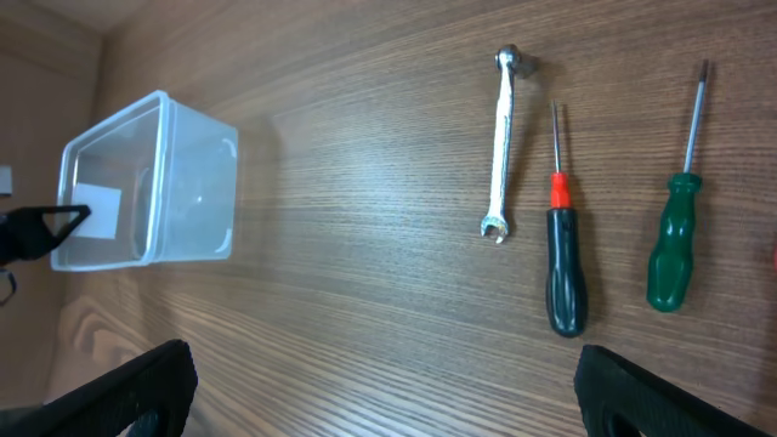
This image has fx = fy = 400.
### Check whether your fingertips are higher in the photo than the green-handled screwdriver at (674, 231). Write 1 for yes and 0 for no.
0

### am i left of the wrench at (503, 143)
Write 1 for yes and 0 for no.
1

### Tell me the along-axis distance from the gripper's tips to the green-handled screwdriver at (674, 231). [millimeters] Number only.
112

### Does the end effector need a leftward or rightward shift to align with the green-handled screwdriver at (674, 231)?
right

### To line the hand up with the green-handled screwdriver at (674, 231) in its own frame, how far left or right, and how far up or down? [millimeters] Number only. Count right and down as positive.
150, 20

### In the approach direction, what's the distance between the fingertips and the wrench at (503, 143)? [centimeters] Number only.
18.7

